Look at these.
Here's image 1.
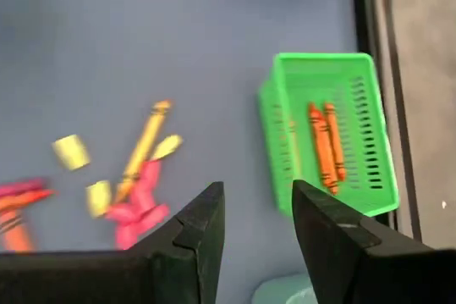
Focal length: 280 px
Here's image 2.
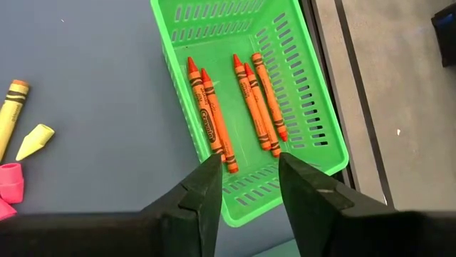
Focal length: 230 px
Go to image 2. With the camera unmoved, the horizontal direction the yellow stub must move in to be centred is right.
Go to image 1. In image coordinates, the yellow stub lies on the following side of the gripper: left.
